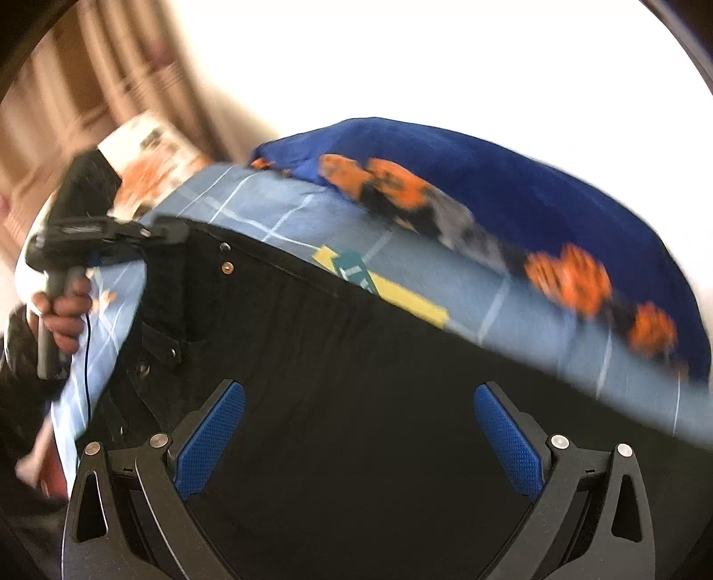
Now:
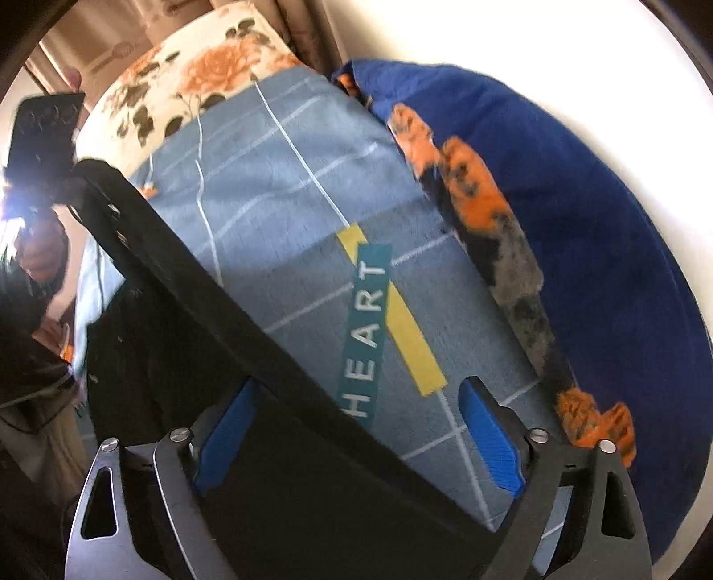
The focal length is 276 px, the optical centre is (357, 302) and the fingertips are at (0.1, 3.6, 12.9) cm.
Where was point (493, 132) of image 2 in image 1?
[396, 144]
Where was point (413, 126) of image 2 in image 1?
[340, 164]
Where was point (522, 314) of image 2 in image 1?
[469, 239]
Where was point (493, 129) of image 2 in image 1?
[395, 143]
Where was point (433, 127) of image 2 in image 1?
[355, 158]
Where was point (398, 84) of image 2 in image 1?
[312, 146]
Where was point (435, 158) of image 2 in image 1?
[365, 177]
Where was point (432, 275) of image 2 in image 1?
[396, 255]
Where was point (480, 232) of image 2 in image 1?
[417, 208]
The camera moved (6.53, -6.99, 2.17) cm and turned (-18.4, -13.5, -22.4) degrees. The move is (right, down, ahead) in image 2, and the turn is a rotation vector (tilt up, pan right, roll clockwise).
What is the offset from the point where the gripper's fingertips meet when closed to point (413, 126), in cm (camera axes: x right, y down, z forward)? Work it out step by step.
Same point in image 1: (340, 164)
Lens distortion: noticeable, but triangulation still works here
With the camera's turn undone = (340, 164) rotated by (18.4, 13.5, 22.4) degrees = (501, 39)
Parallax in x = 501 - 413 = 88 px
Pixels from centre = 501 - 357 = 144 px
Depth = (focal length · move right - pixels from centre · move ahead) / parallax = (276 · 6.53 - 144 · 2.17) / 88 = (1802.28 - 312.48) / 88 = 1489.8 / 88 = 16.9 cm
Right of the camera ≈ 4.1 cm
Down from the camera ≈ -12.9 cm
From the fingertips = (right, down, depth) - fingertips = (4.1, -12.9, 16.9) - (0.1, 3.6, 12.9) = (4.0, -16.5, 4.0) cm
Between the fingers? no
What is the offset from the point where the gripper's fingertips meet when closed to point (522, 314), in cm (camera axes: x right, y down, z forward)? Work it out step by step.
Same point in image 1: (469, 239)
Lens distortion: noticeable, but triangulation still works here
With the camera's turn undone = (469, 239) rotated by (18.4, 13.5, 22.4) degrees = (615, 198)
Parallax in y = 198 - 314 = -116 px
Pixels from centre = 198 - 302 = -104 px
Depth = (focal length · move down - pixels from centre · move ahead) / parallax = (276 · (-6.99) - (-104) · 2.17) / (-116) = (-1929.24 - (-225.68)) / (-116) = -1703.56 / (-116) = 14.7 cm
Right of the camera ≈ 10.1 cm
Down from the camera ≈ 0.8 cm
From the fingertips = (right, down, depth) - fingertips = (10.1, 0.8, 14.7) - (0.1, 3.6, 12.9) = (10.0, -2.8, 1.8) cm
Between the fingers? no
